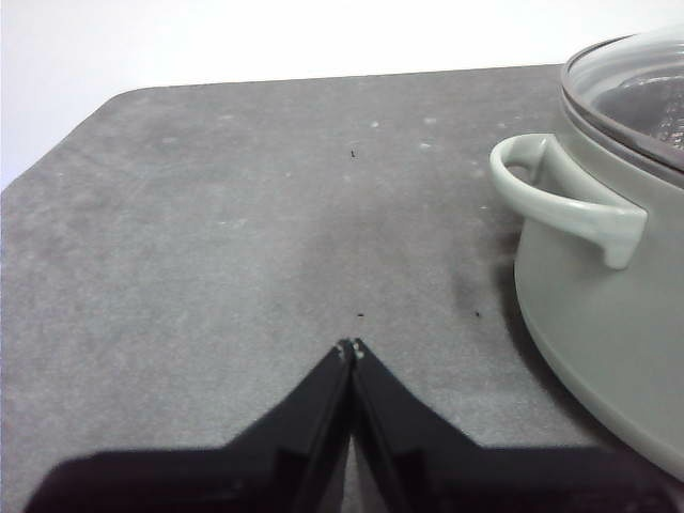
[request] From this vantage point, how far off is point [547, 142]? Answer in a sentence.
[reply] The camera is separated from point [547, 142] by 21.5cm.
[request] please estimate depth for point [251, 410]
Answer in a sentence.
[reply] Measured from the camera, point [251, 410] is 25.4cm away.
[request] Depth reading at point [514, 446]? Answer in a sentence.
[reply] The depth of point [514, 446] is 23.0cm.
